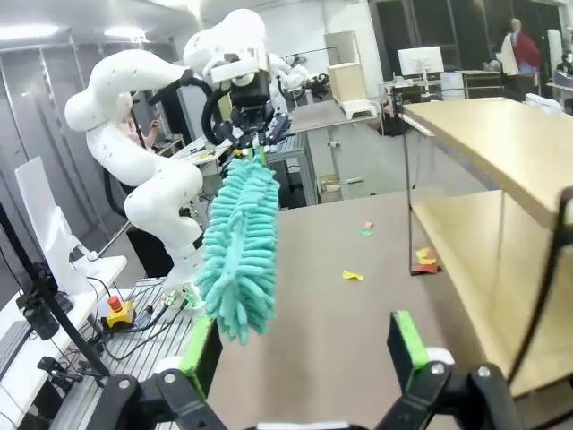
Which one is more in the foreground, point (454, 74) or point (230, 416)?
Point (230, 416)
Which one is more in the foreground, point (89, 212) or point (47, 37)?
Point (47, 37)
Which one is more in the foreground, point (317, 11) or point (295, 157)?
Point (295, 157)
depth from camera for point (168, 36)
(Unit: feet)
15.8ft
